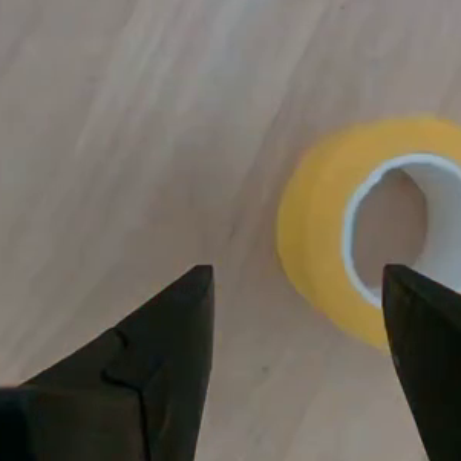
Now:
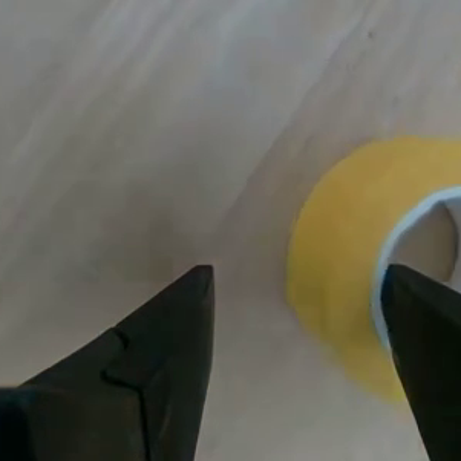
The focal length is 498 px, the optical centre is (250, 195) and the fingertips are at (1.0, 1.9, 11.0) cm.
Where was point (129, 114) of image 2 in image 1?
[149, 120]
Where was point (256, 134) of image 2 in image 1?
[254, 120]
